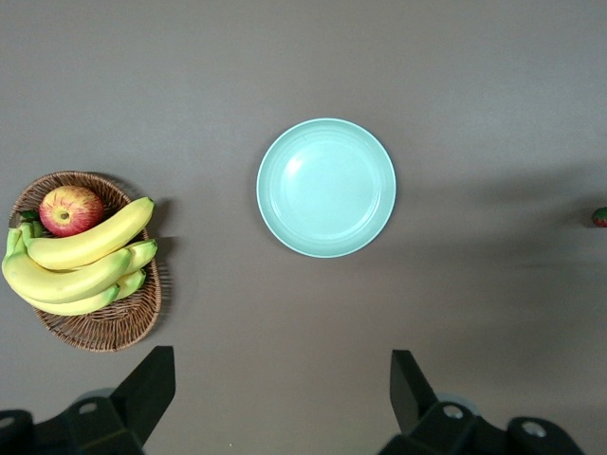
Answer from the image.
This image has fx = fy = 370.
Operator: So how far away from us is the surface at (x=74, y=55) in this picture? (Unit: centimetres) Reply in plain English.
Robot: The picture puts the surface at (x=74, y=55) at a depth of 51.8 cm.
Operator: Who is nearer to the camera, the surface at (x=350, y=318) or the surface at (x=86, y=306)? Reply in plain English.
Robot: Of the surface at (x=350, y=318) and the surface at (x=86, y=306), the one in front from the camera's view is the surface at (x=86, y=306).
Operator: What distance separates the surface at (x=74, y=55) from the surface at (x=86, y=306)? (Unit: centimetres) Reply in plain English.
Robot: The 3D distance between the surface at (x=74, y=55) and the surface at (x=86, y=306) comes to 35.5 cm.
